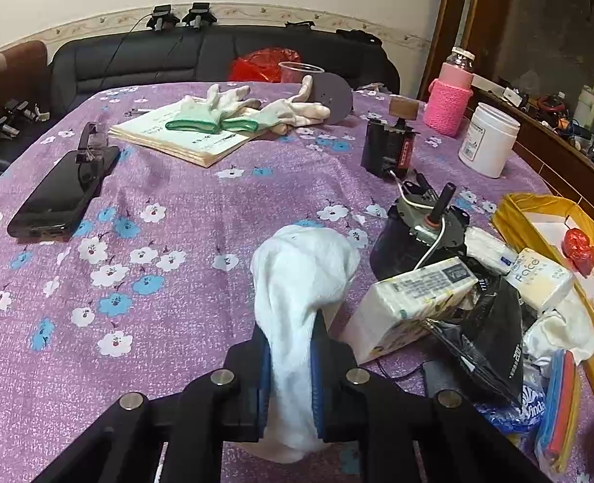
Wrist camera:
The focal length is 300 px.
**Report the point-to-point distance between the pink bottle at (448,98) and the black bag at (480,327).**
approx. 51.3cm

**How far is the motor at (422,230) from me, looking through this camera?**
approx. 18.2cm

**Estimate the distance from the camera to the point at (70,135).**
approx. 31.8cm

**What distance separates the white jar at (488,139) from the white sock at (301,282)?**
approx. 44.7cm

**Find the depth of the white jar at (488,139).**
approx. 38.2cm

